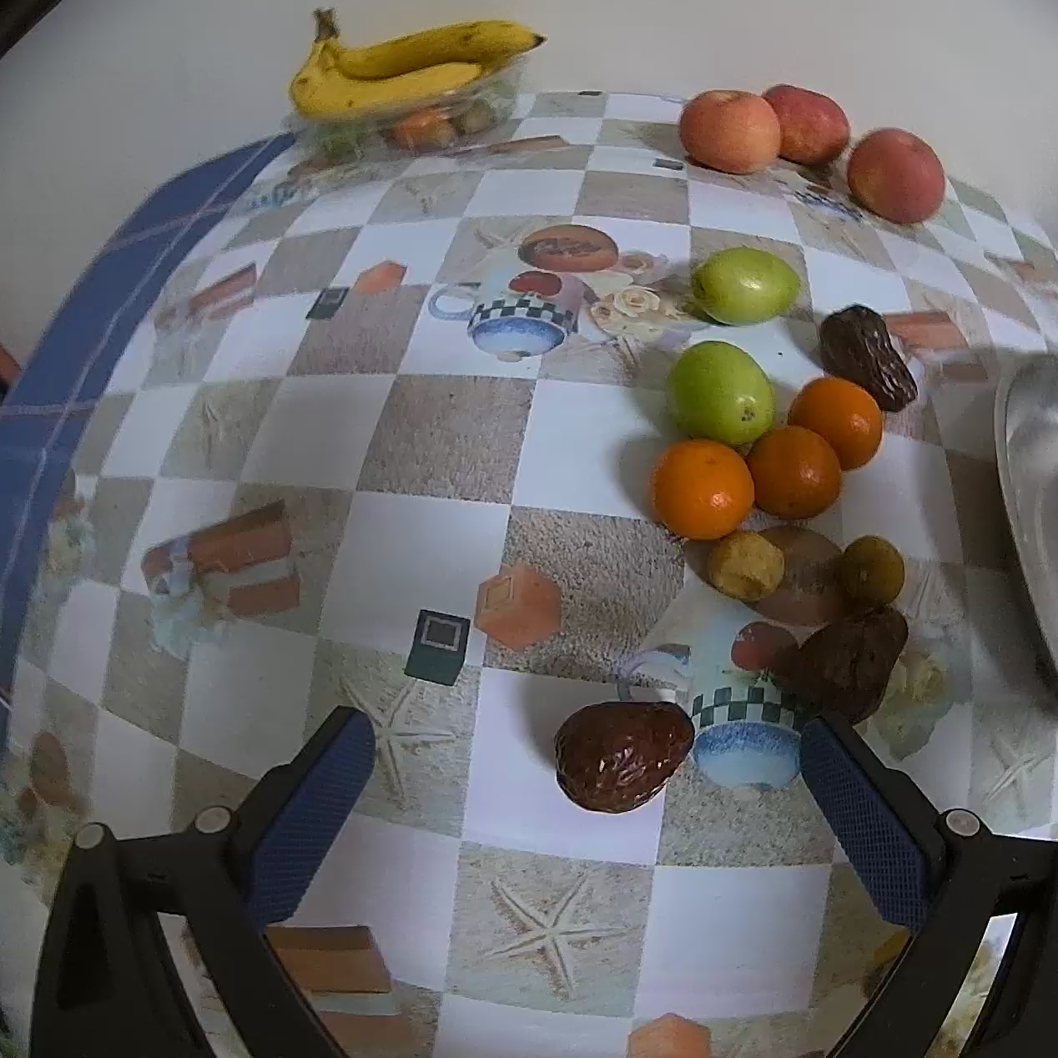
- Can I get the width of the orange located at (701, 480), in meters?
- roughly 0.035 m
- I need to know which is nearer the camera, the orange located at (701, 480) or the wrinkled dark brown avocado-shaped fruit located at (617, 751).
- the wrinkled dark brown avocado-shaped fruit
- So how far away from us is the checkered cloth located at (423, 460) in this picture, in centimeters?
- roughly 19.7 cm
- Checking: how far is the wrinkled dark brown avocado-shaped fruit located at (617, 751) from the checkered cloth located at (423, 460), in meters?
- roughly 0.134 m
